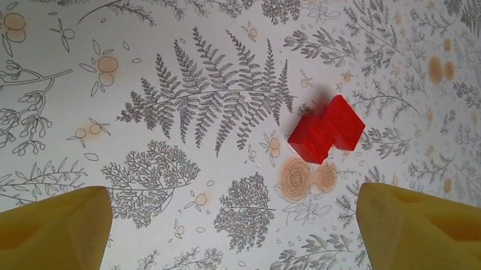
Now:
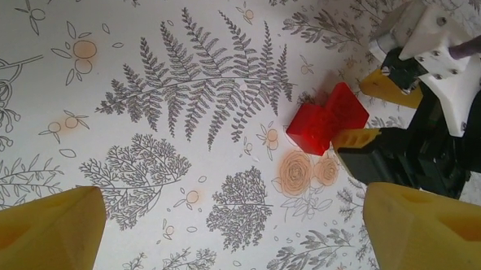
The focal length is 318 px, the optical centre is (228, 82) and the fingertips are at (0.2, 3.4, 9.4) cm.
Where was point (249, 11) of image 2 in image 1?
[253, 30]
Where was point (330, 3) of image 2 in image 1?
[328, 22]
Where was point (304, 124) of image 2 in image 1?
[304, 134]
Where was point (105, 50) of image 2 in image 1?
[125, 64]
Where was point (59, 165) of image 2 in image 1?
[83, 167]
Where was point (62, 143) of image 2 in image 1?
[86, 148]
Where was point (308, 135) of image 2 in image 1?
[307, 144]
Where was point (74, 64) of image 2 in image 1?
[98, 77]
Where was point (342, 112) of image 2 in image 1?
[339, 123]
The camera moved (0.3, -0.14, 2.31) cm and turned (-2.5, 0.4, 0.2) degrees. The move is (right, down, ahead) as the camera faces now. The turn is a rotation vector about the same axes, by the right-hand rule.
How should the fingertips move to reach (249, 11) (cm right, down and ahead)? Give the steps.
Match in image 1: (253, 30)
Lens distortion: small
Corrected for the turn = (253, 30) rotated by (2.5, -0.4, -0.2) degrees = (251, 16)
Shift in y = 16 − 11 = 5 px, too small to triangulate
Depth ≈ 25.3 cm
Right of the camera = (x − centre x) × depth ÷ focal length = (249 − 228) × 25.3 ÷ 318 = 1.7 cm
Down from the camera = (y − centre y) × depth ÷ focal length = (11 − 82) × 25.3 ÷ 318 = -5.6 cm
From the fingertips = (right, down, depth) − fingertips = (1.7, -5.6, 25.3) − (0.2, 3.4, 9.4) = (1.5, -9.0, 15.9) cm
Is that point where the fingertips would close? no
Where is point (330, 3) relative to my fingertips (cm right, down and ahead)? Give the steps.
Match in image 1: (328, 22)
Lens distortion: small
Corrected for the turn = (328, 22) rotated by (2.5, -0.4, -0.2) degrees = (326, 7)
Shift in x = 326 − 330 = -4 px, too small to triangulate
Depth ≈ 30.5 cm
Right of the camera = (x − centre x) × depth ÷ focal length = (330 − 228) × 30.5 ÷ 318 = 9.8 cm
Down from the camera = (y − centre y) × depth ÷ focal length = (3 − 82) × 30.5 ÷ 318 = -7.6 cm
From the fingertips = (right, down, depth) − fingertips = (9.8, -7.6, 30.5) − (0.2, 3.4, 9.4) = (9.6, -11.0, 21.1) cm
Is that point where the fingertips would close? no
